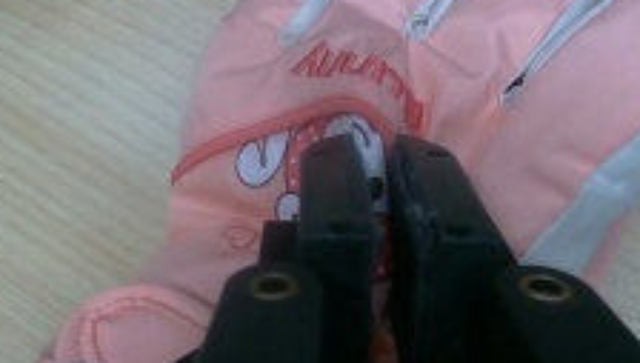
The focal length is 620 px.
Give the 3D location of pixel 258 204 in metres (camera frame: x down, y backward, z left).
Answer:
(0.005, -0.125, 0.012)

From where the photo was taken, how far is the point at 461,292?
79 millimetres

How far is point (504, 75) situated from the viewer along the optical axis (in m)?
0.130

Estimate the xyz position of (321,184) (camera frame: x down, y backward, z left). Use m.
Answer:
(0.000, -0.092, 0.000)

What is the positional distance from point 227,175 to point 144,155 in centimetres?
7.6

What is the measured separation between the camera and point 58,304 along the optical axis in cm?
17.7

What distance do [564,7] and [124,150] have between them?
13.5 cm

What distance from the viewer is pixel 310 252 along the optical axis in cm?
7.9

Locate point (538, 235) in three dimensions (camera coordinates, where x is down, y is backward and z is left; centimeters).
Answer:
(1.0, -11.4, -4.0)

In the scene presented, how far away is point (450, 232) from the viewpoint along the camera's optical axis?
8.0 centimetres

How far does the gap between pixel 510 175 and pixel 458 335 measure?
0.159ft

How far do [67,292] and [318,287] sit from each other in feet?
0.425

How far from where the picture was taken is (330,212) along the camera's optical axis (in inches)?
3.31

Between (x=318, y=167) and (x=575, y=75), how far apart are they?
0.058m

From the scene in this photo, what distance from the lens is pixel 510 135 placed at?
0.124 m

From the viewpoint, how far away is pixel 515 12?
13.2 cm

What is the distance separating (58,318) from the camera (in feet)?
0.575
